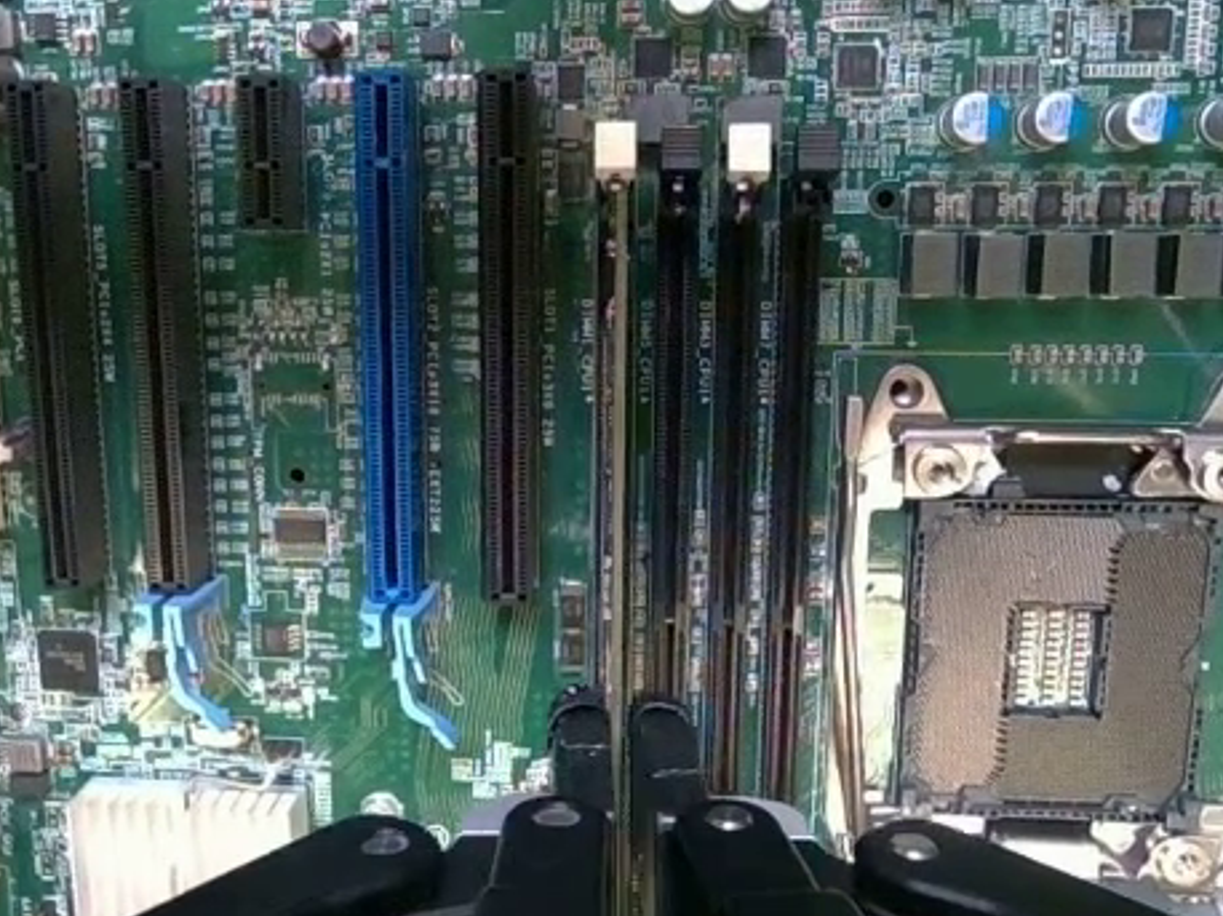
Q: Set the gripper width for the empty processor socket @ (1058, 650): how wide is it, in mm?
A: 48 mm
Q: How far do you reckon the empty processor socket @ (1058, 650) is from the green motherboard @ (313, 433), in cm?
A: 13.8 cm
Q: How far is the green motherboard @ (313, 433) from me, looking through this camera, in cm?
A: 19.1 cm
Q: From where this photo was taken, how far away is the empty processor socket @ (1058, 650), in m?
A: 0.184 m
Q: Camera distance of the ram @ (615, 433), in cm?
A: 17.7 cm
